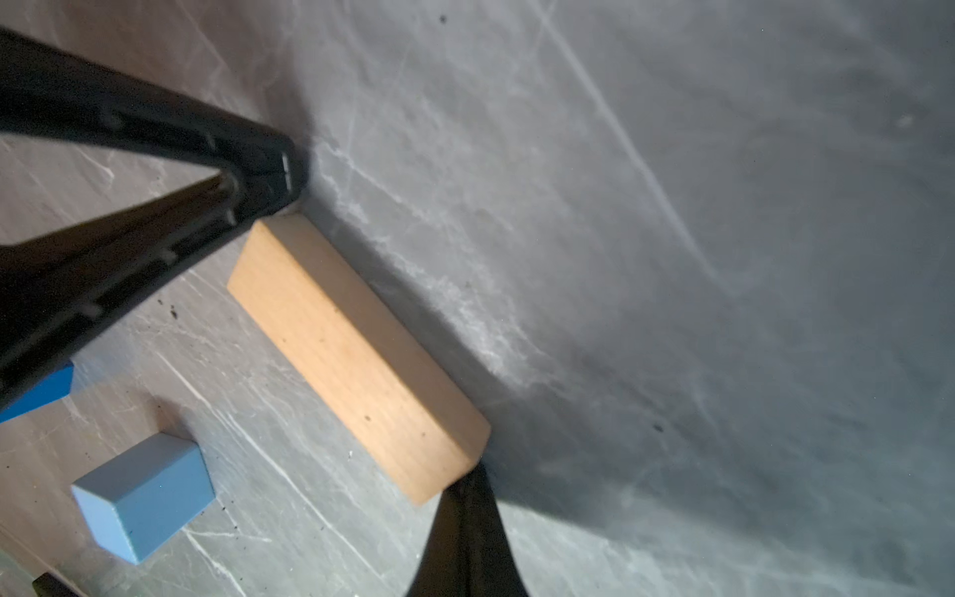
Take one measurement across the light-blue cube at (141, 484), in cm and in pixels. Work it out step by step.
True size ≈ 3.9 cm
Edges: (122, 452), (172, 535)
Apparent size = √((172 - 122)² + (535 - 452)²) = 97 px
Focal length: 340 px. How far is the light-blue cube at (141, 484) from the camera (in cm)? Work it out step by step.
Depth = focal length · true size / apparent size = 340 · 3.9 / 97 = 13.7 cm
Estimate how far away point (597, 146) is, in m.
0.064
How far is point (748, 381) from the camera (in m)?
0.066
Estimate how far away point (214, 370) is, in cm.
12.8
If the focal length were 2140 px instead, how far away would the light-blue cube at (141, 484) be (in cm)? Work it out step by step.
Depth = focal length · true size / apparent size = 2140 · 3.9 / 97 = 86.0 cm
